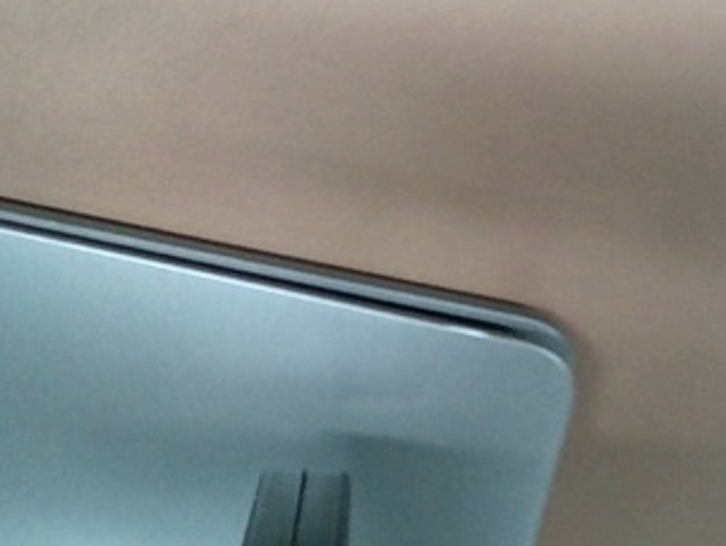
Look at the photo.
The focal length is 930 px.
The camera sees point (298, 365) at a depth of 18.5 centimeters.
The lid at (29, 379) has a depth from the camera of 19.4 centimeters.
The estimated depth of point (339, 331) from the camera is 18.2 centimeters.
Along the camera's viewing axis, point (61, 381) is 19.3 centimeters out.
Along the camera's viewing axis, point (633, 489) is 19.6 centimeters out.
